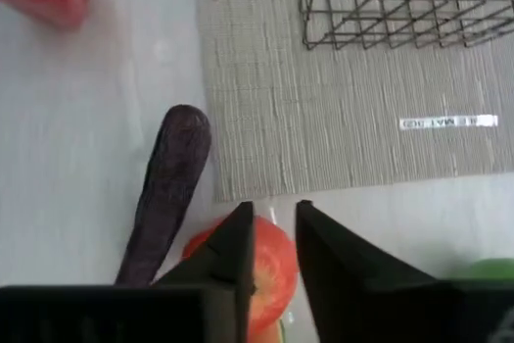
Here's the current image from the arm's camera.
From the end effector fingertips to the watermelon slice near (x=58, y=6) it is 20.1 cm.
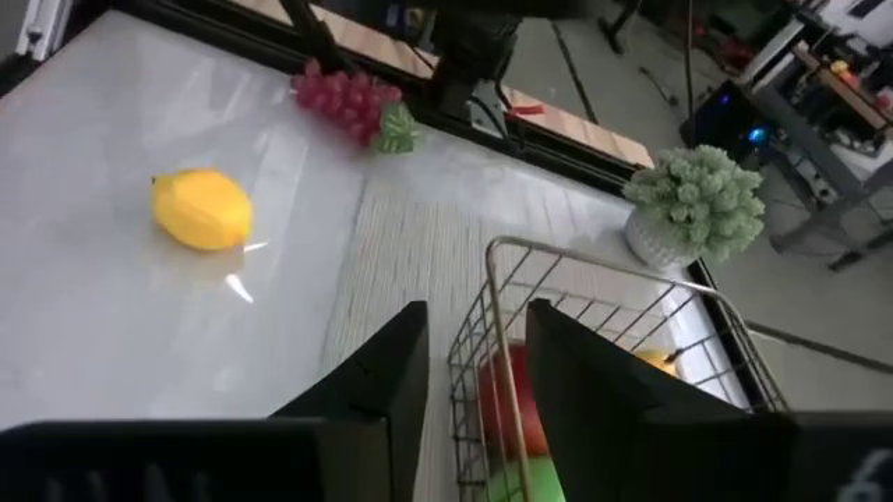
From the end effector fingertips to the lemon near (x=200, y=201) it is 26.3 cm.
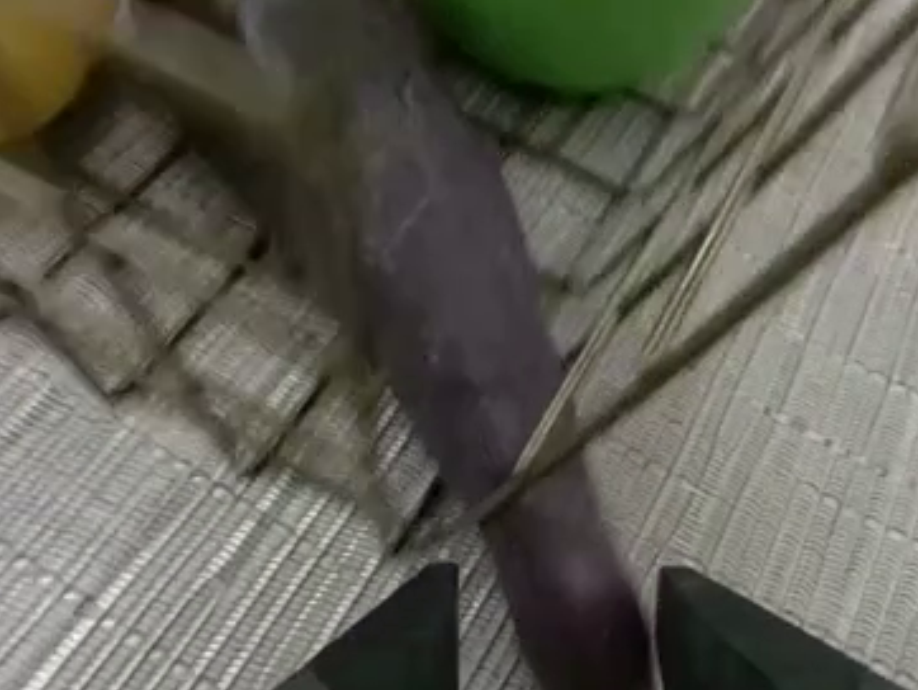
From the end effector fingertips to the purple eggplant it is 6.3 cm.
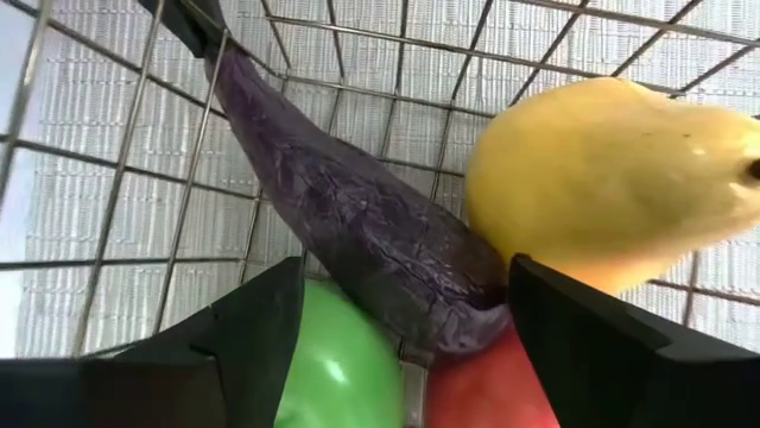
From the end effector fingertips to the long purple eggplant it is 0.7 cm.
